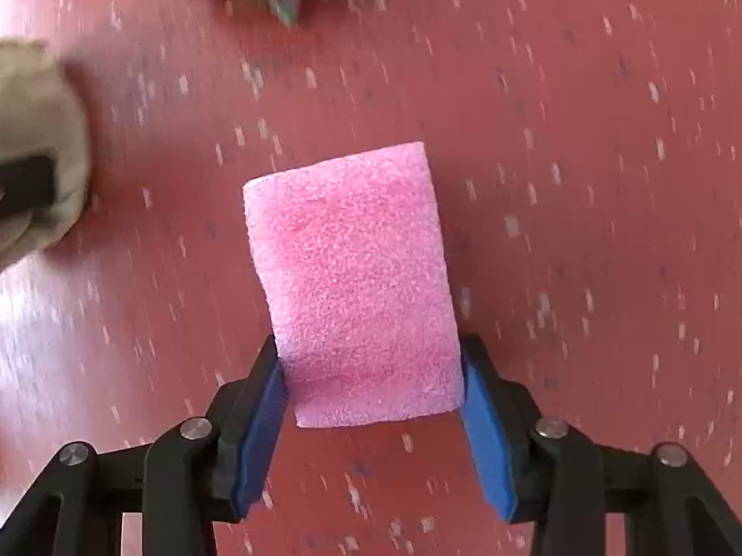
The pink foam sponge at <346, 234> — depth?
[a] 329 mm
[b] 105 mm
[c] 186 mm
b
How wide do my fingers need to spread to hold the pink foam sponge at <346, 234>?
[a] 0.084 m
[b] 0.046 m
b
